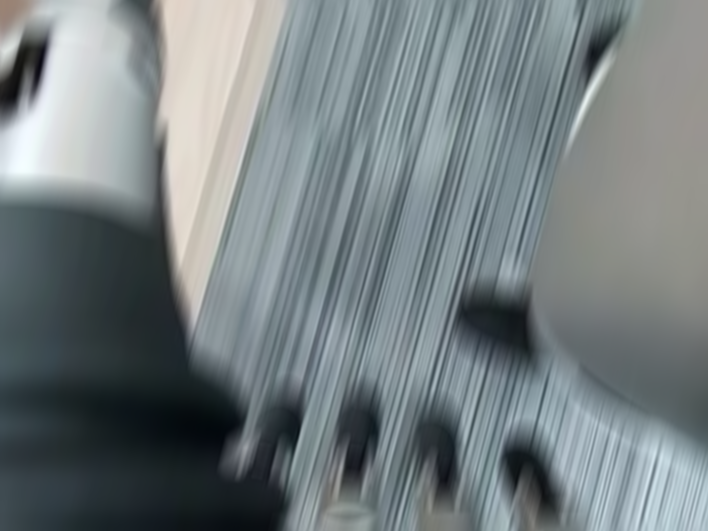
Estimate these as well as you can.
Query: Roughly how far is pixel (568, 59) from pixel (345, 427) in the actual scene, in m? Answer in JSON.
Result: {"answer_m": 0.540}
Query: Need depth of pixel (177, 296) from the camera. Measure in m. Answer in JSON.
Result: {"answer_m": 0.070}
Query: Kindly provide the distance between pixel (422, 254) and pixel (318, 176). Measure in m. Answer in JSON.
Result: {"answer_m": 0.149}
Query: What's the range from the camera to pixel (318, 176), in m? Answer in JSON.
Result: {"answer_m": 0.645}
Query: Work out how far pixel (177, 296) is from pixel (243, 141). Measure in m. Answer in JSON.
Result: {"answer_m": 0.614}
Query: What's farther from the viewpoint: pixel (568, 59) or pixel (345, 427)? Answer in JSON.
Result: {"answer": "pixel (568, 59)"}
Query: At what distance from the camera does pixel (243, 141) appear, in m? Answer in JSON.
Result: {"answer_m": 0.657}
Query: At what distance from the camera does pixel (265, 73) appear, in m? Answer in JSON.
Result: {"answer_m": 0.663}
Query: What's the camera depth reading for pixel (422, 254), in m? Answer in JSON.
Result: {"answer_m": 0.607}
